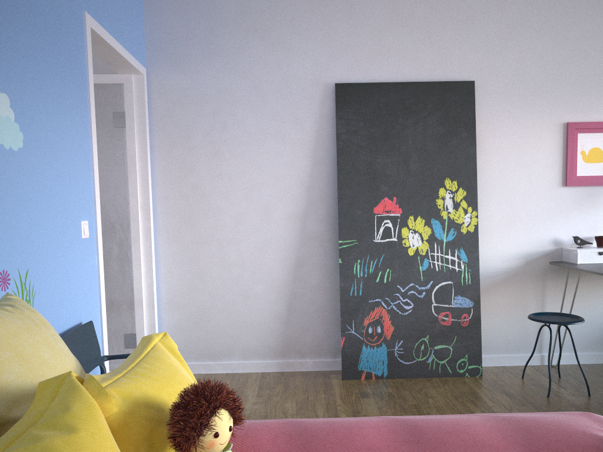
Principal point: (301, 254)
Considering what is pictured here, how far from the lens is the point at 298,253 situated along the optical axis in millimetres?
3684

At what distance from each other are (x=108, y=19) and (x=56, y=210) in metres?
1.29

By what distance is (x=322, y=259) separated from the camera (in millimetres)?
3690

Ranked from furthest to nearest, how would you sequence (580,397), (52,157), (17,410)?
(580,397), (52,157), (17,410)

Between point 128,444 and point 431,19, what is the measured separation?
11.2 feet

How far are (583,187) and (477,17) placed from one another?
1.40 m

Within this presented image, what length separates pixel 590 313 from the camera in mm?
3752

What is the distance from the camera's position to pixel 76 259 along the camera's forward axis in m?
2.36

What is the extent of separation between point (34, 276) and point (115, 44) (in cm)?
157

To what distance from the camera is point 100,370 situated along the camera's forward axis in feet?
7.86

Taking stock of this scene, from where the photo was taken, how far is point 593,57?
360 centimetres

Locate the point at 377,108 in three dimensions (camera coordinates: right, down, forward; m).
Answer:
(0.52, -1.00, 3.56)

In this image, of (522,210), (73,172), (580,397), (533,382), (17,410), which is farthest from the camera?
(522,210)

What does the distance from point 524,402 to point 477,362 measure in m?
0.52

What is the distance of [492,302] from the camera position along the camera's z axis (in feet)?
12.3

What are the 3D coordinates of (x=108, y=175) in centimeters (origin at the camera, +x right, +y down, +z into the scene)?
(-129, -53, 350)

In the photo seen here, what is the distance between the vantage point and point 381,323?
354 centimetres

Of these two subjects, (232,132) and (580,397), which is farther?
(232,132)

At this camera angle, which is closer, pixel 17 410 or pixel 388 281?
pixel 17 410

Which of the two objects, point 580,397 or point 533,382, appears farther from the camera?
point 533,382

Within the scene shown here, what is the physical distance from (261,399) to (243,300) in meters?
0.77

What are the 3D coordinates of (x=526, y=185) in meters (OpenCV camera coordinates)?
(1.58, -0.49, 3.67)

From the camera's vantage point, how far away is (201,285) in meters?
3.69
